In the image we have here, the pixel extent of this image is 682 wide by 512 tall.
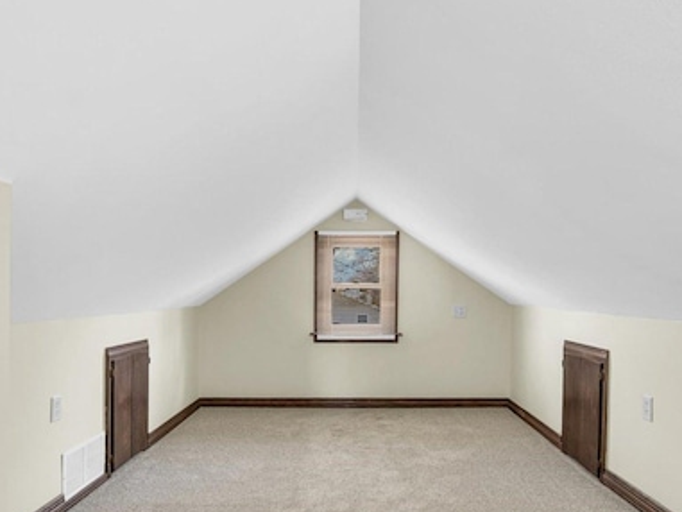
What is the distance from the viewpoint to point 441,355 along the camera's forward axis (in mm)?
5833

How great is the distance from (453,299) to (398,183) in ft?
8.21

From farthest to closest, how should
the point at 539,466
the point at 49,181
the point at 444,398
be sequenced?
the point at 444,398 → the point at 539,466 → the point at 49,181

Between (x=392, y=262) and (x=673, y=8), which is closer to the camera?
(x=673, y=8)

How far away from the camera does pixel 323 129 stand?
277cm

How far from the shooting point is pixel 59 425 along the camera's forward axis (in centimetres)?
298

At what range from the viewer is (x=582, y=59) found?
4.58ft

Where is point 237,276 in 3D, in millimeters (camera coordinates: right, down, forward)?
(-1009, 207, 5490)

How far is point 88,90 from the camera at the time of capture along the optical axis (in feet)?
4.58

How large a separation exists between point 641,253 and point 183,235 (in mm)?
2138

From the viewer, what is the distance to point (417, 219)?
14.7 ft

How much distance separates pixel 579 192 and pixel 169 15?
4.95ft

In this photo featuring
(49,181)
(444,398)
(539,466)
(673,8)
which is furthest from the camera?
(444,398)

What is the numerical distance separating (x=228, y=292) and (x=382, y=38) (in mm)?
4273

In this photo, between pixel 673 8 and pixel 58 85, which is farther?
pixel 58 85

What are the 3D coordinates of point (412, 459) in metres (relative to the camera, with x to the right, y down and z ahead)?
(0.51, 1.45, 3.99)

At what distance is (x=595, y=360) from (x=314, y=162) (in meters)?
2.26

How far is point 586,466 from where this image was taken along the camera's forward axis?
3.78 m

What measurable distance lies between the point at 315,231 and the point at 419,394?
1.98 metres

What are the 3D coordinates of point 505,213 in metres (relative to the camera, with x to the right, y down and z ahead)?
(0.81, -0.20, 2.85)

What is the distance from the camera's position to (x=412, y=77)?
2055 mm

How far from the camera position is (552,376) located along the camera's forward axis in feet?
15.2

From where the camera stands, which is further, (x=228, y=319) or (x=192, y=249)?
(x=228, y=319)
